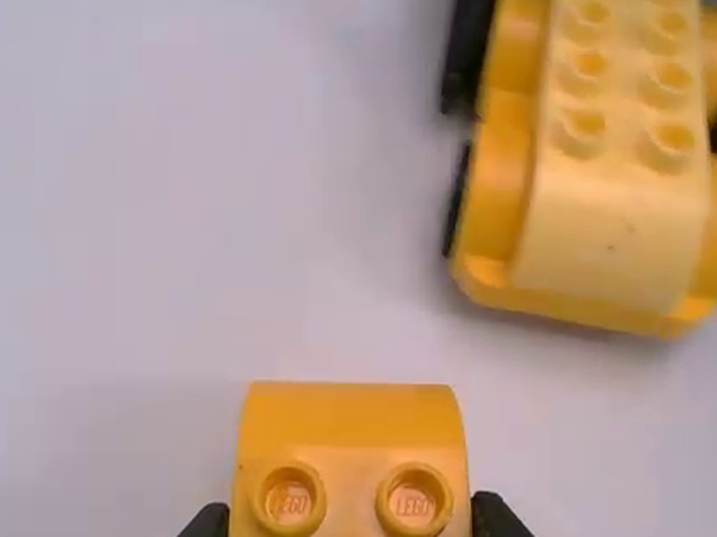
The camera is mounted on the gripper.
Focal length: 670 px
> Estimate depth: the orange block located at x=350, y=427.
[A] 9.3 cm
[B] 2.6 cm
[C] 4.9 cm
A
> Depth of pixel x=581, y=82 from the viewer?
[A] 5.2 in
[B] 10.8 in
A
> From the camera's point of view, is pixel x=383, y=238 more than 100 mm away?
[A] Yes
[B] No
A
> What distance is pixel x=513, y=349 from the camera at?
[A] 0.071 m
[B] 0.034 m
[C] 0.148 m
C
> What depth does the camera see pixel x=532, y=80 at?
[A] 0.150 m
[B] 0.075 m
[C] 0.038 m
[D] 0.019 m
A
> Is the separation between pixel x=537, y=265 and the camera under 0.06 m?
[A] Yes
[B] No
B
